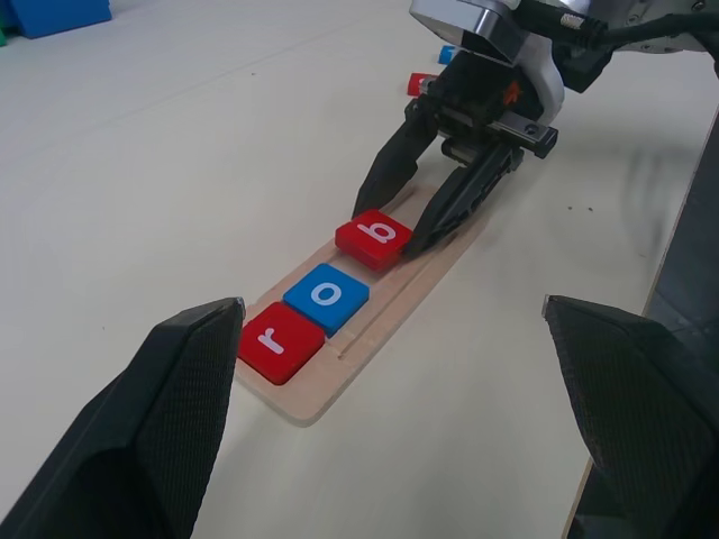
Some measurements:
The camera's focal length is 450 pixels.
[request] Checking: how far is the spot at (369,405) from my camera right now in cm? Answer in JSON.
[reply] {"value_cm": 17.9}
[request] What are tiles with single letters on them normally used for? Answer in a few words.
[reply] Spelling out words
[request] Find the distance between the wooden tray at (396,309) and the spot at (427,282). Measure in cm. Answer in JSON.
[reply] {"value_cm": 2.5}
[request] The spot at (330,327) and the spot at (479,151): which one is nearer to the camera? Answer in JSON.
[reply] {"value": "spot at (330,327)"}
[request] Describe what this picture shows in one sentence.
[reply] A robot gripper with black fingers is placing a red letter tile next to other red and blue letter tiles in a wooden tray on a pale table.
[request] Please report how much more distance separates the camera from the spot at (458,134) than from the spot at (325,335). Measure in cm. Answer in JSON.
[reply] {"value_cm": 5.0}
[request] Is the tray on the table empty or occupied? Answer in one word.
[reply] Occupied
